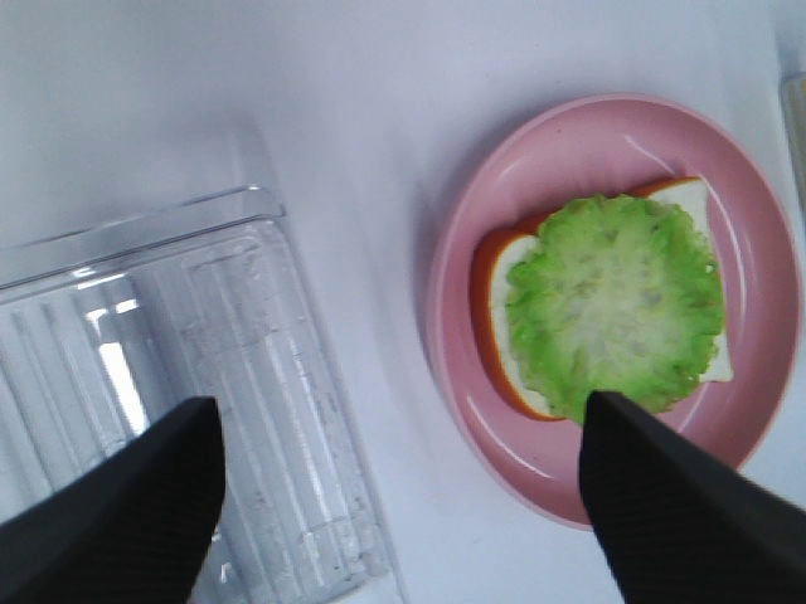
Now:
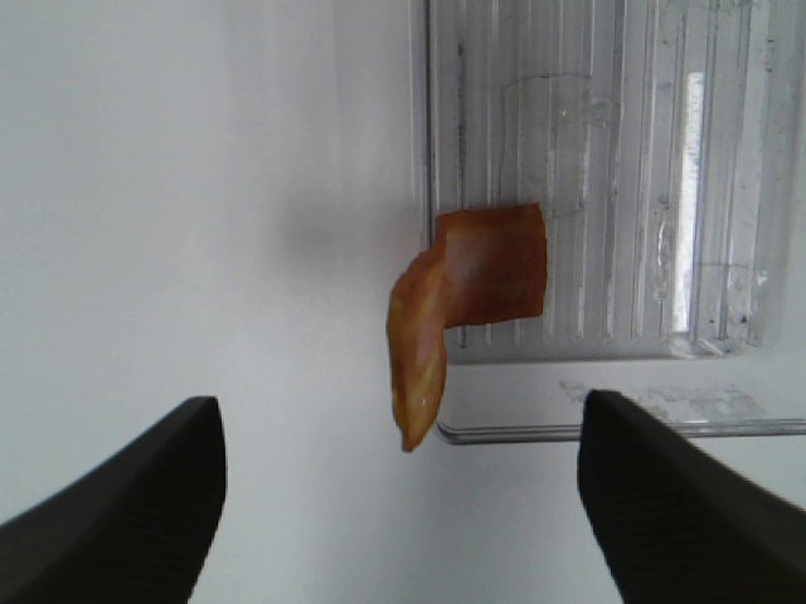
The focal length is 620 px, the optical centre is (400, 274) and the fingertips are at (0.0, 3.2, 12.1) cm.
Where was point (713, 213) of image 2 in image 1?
[303, 491]
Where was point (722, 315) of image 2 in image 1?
[342, 560]
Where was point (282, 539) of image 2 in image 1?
out of view
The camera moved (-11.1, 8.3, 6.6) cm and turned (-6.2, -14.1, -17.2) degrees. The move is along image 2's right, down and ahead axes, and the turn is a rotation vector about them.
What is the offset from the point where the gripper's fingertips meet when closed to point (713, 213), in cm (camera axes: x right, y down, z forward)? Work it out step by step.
In image 1: (303, 491)
Lens distortion: small
Corrected for the turn = (303, 491) rotated by (6.2, 14.1, 17.2) degrees = (408, 402)
Disparity in x = 408 − 713 = -305 px
Pixels from centre = 408 − 400 = 8 px
Depth = (focal length × move right − pixels from centre × move ahead) ÷ disparity = (620 × (-11.1) − 8 × 6.6) ÷ (-305) = (-6882 − 52.8) ÷ (-305) = -6934.8 ÷ (-305) = 22.7 cm
Right of the camera ≈ 11.3 cm
Down from the camera ≈ -2.2 cm
From the fingertips = (right, down, depth) − fingertips = (11.3, -2.2, 22.7) − (0.0, 3.2, 12.1) = (11.3, -5.4, 10.6) cm
Would closing now pinch that exact spot? no
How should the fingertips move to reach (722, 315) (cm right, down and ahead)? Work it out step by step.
In image 1: (342, 560)
Lens distortion: small
Corrected for the turn = (342, 560) rotated by (6.2, 14.1, 17.2) degrees = (424, 475)
Disparity in x = 424 − 722 = -298 px
Pixels from centre = 424 − 400 = 24 px
Depth = (focal length × move right − pixels from centre × move ahead) ÷ disparity = (620 × (-11.1) − 24 × 6.6) ÷ (-298) = (-6882 − 158.4) ÷ (-298) = -7040.4 ÷ (-298) = 23.6 cm
Right of the camera ≈ 12.1 cm
Down from the camera ≈ 1.5 cm
From the fingertips = (right, down, depth) − fingertips = (12.1, 1.5, 23.6) − (0.0, 3.2, 12.1) = (12.1, -1.7, 11.5) cm
Would closing now pinch that exact spot? no
